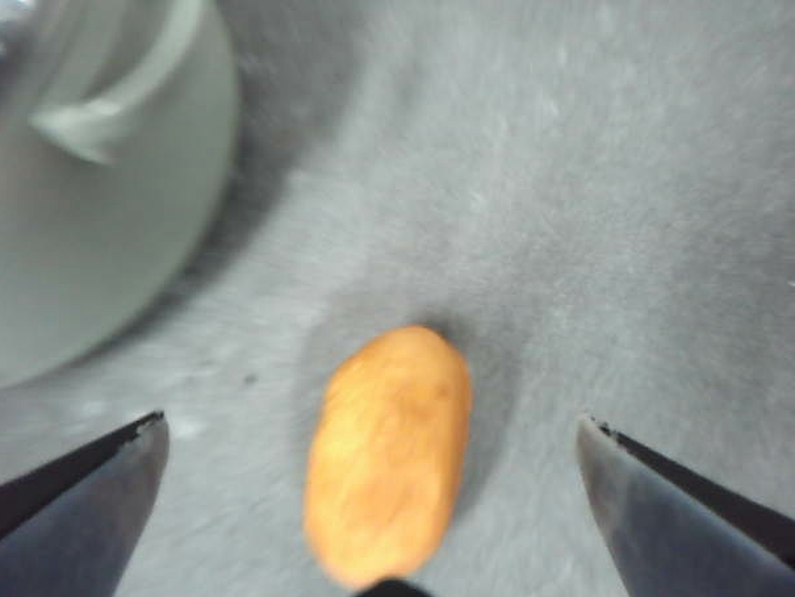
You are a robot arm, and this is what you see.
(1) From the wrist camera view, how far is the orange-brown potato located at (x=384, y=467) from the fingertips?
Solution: 6.6 cm.
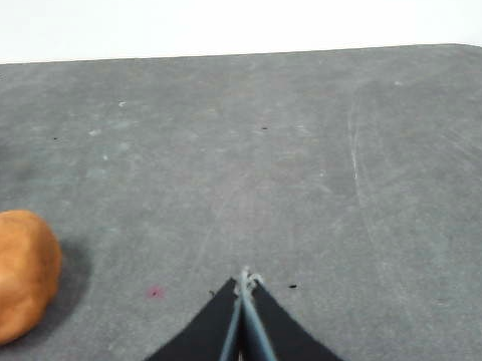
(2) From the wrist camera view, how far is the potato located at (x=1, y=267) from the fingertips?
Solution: 16.6 cm.
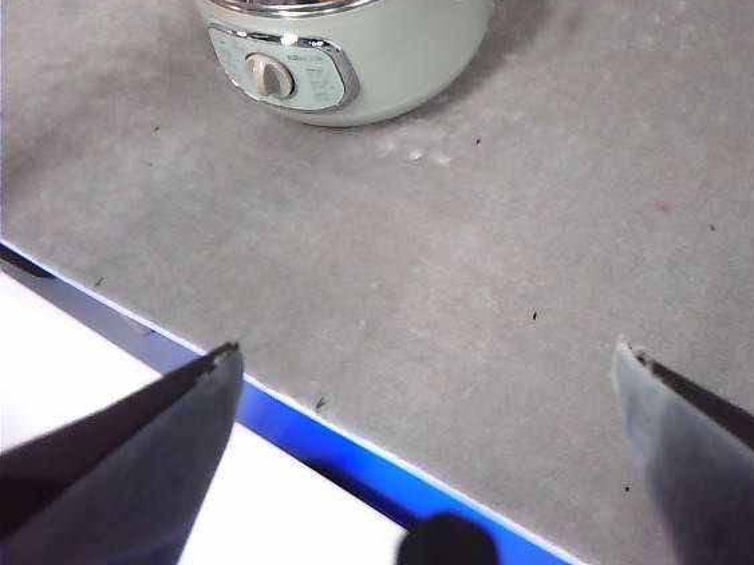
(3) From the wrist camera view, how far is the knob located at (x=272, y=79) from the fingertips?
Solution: 37.7 cm.
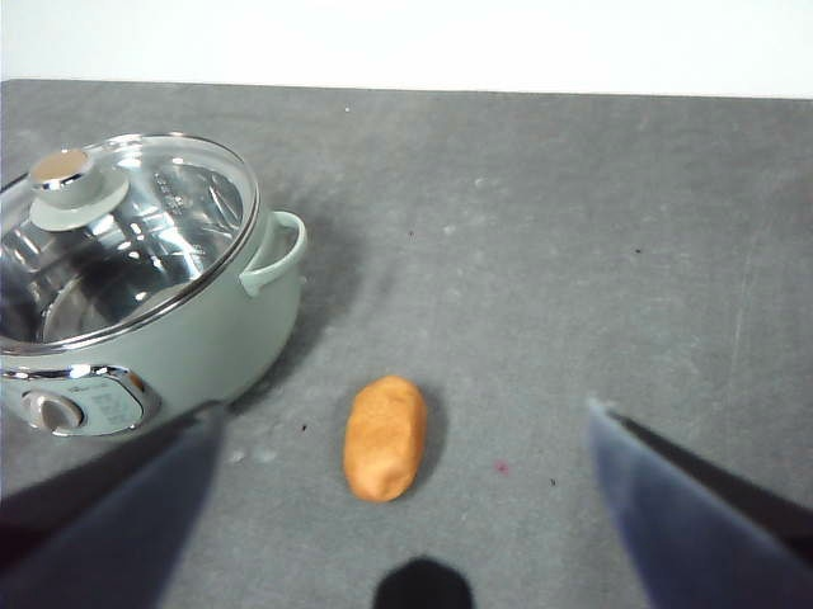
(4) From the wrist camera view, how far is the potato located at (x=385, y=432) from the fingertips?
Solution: 26.0 cm.
